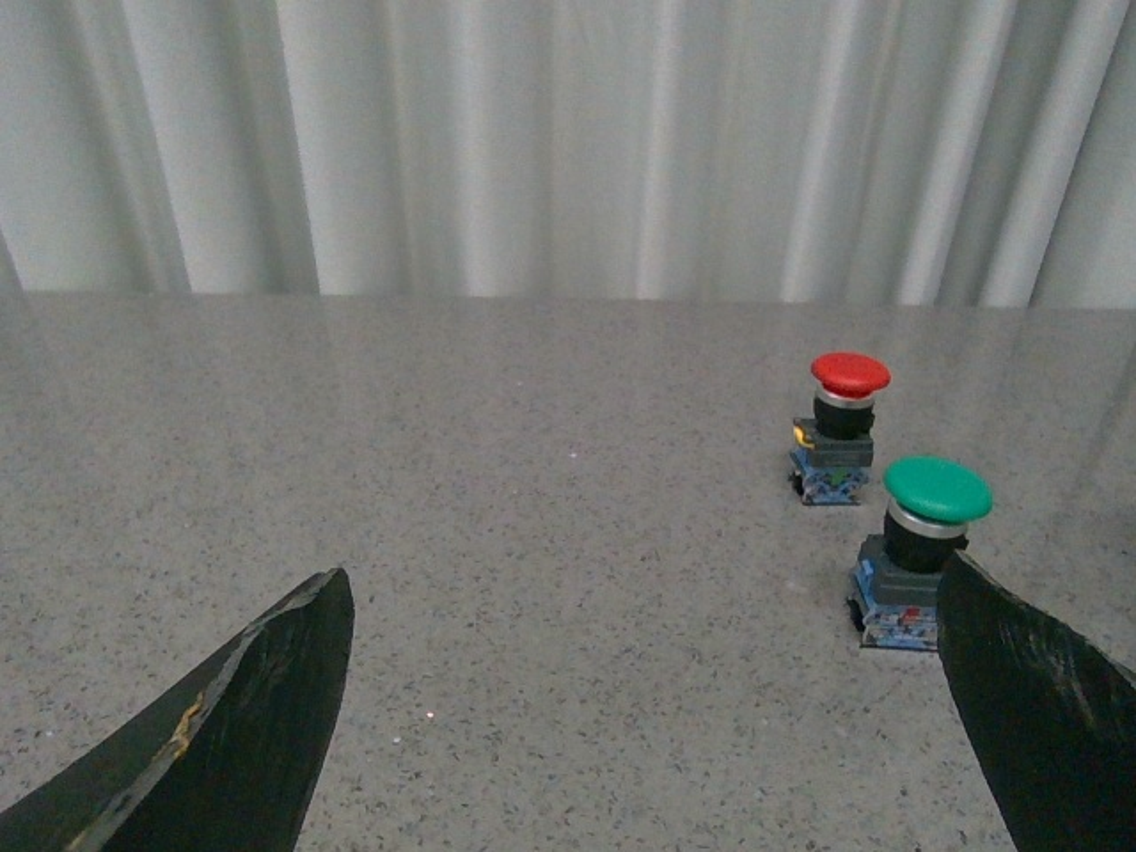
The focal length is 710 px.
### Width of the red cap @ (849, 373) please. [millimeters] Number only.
37

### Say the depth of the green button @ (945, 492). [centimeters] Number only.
26.3

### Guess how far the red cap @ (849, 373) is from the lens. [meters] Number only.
0.353

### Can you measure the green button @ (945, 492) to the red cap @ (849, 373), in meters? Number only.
0.104

